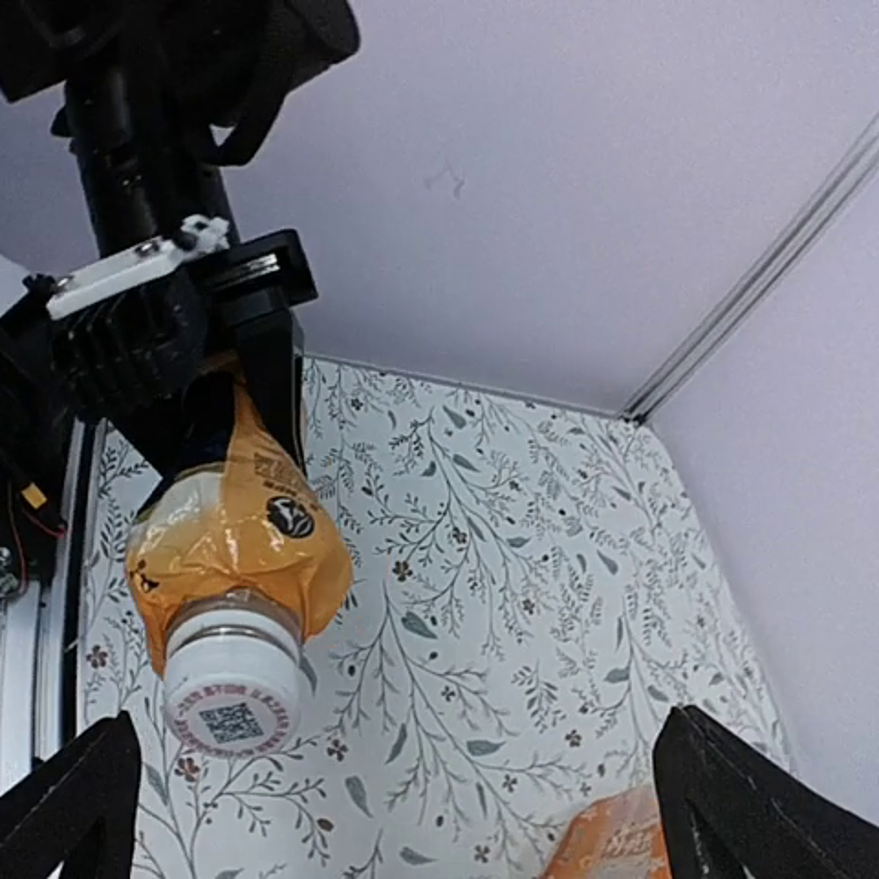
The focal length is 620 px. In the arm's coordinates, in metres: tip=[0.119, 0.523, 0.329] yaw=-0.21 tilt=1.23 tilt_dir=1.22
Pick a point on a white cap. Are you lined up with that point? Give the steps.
White cap: pixel (233, 660)
Where the gripper would land if lowered straight down: (205, 859)
Gap right in the image ≈ -0.026 m, ignoring height (the point only appears right of the landing spot because of the viewpoint)
Gap up in the image ≈ 0.022 m
Image right, in the arm's axes = (cos(yaw), sin(yaw)) = (cos(-0.21), sin(-0.21)) = (0.978, -0.208)
Image up, in the arm's axes = (-sin(yaw), cos(yaw)) = (0.208, 0.978)
Move = gap right * image right + gap up * image up = -0.026 * (0.978, -0.208) + 0.022 * (0.208, 0.978) = (-0.021, 0.027) m
Goal = tip + move = (0.119, 0.523) + (-0.021, 0.027) = (0.098, 0.550) m
Length of the move = sqrt((-0.021)^2 + 0.027^2) = 0.034 m
Lined up (within 0.02 m)? 0.034 >= 0.02, so no
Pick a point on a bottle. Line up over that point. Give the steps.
Bottle: pixel (237, 559)
Where the gripper would land if lowered straight down: (205, 859)
Gap right in the image ≈ -0.027 m, ignoring height (the point only appears right of the landing spot because of the viewpoint)
Gap up in the image ≈ 0.047 m
Image right, in the arm's axes = (cos(yaw), sin(yaw)) = (cos(-0.21), sin(-0.21)) = (0.978, -0.208)
Image up, in the arm's axes = (-sin(yaw), cos(yaw)) = (0.208, 0.978)
Move = gap right * image right + gap up * image up = -0.027 * (0.978, -0.208) + 0.047 * (0.208, 0.978) = (-0.017, 0.052) m
Goal = tip + move = (0.119, 0.523) + (-0.017, 0.052) = (0.102, 0.575) m
Length of the move = sqrt((-0.017)^2 + 0.052^2) = 0.055 m
Lined up to begin with (within 0.02 m)? 0.055 >= 0.02, so no
